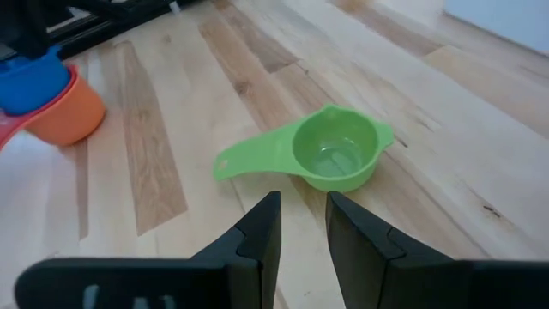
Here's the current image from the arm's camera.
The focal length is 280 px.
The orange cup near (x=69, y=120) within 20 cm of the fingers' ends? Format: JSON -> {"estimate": false}
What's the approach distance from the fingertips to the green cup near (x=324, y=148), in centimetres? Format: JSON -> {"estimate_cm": 12.2}
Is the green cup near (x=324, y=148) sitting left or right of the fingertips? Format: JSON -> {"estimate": "right"}
